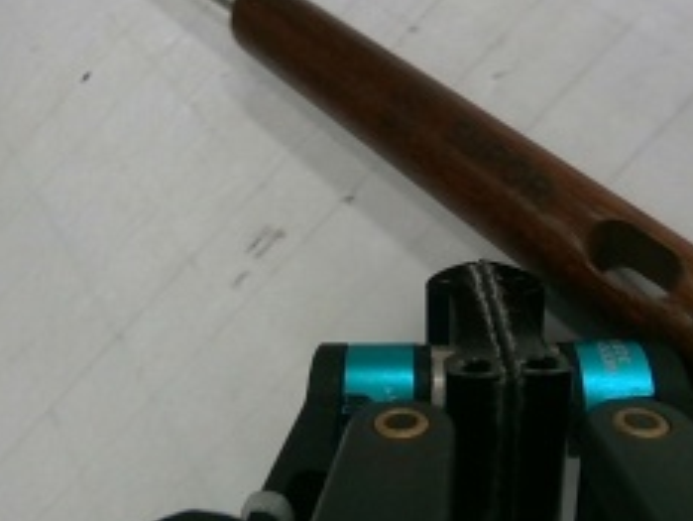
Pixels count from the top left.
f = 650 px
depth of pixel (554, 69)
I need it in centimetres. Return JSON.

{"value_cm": 12.2}

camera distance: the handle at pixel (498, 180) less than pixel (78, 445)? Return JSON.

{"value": true}

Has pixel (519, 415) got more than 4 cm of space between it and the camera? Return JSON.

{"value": true}

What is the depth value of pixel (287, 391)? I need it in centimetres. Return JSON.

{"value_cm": 12.6}

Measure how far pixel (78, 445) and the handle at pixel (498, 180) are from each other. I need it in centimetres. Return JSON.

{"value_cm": 10.7}

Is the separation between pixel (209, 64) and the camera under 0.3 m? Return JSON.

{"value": true}

